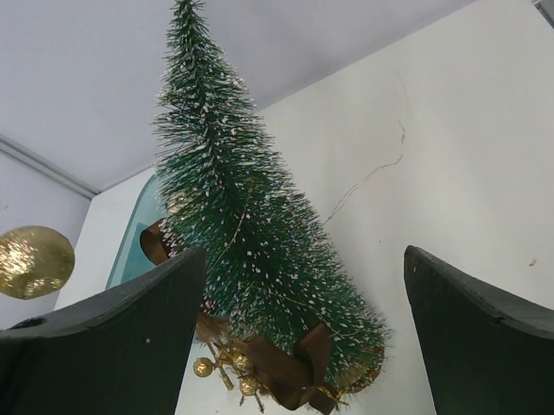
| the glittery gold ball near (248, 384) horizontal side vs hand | Left. |
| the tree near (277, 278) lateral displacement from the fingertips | 1.6 cm to the left. |
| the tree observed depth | 22.5 cm. |
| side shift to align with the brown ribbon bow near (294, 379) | 0.6 cm to the left. |
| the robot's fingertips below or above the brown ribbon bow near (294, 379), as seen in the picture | Above. |
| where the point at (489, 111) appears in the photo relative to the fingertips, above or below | Above. |
